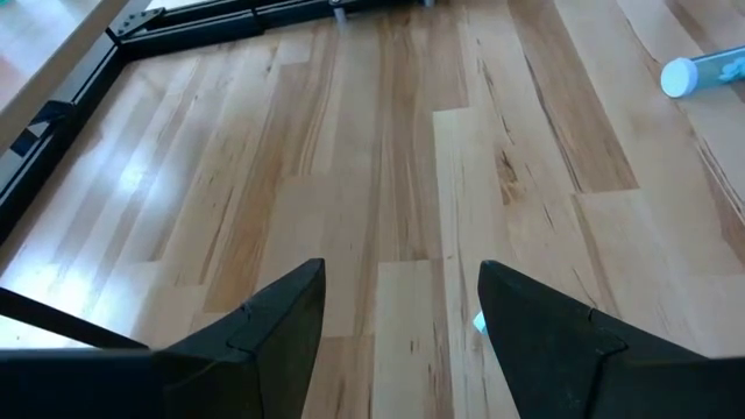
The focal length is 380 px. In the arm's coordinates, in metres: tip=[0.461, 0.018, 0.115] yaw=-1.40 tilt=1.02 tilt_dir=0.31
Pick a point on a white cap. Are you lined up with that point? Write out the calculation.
White cap: at (679, 79)
Where the gripper would land if lowered straight down: (445, 382)
Gap right in the picture ≈ 0.194 m
Gap up in the picture ≈ 0.192 m
Picture right, in the arm's axes = (cos(yaw), sin(yaw)) = (cos(-1.40), sin(-1.40)) = (0.170, -0.985)
Picture up, in the arm's axes = (-sin(yaw), cos(yaw)) = (0.985, 0.170)
Move = gap right · picture right + gap up · picture up = 0.194 · (0.170, -0.985) + 0.192 · (0.985, 0.170) = (0.222, -0.158) m
Goal = tip + move = (0.461, 0.018) + (0.222, -0.158) = (0.683, -0.140) m
Length of the move = √(0.222² + (-0.158)²) = 0.272 m
Lined up (within 0.02 m)? 0.272 ≥ 0.02, so no
